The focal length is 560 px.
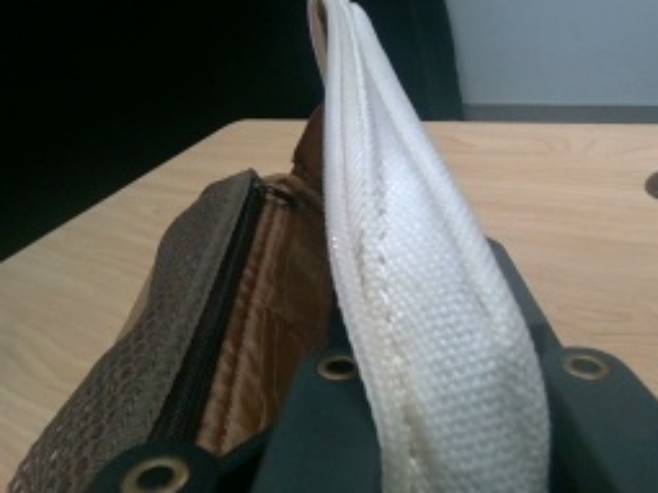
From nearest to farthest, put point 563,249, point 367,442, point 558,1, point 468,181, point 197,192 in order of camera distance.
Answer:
point 367,442 → point 563,249 → point 468,181 → point 197,192 → point 558,1

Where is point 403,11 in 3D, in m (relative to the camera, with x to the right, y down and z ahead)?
(0.207, -0.644, 1.520)

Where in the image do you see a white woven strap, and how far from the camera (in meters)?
(416, 285), 0.073 meters

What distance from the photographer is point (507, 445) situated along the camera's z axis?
0.064 metres

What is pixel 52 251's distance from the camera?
22.23 inches

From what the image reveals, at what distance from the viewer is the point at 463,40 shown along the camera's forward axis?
1.839m

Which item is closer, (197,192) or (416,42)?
(197,192)

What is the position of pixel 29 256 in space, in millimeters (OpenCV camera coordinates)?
(-288, 10, 571)

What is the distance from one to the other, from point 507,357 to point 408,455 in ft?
0.056

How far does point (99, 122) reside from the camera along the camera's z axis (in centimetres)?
96.5

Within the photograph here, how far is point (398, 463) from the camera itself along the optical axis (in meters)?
0.063

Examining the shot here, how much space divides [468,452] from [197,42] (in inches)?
45.59

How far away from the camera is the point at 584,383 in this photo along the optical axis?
0.224 feet

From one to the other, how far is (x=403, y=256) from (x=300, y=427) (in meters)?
0.026

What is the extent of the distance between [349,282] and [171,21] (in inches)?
43.78

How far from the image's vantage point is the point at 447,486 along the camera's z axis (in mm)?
62

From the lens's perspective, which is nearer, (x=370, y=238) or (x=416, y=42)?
(x=370, y=238)

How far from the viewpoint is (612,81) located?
1.626 meters
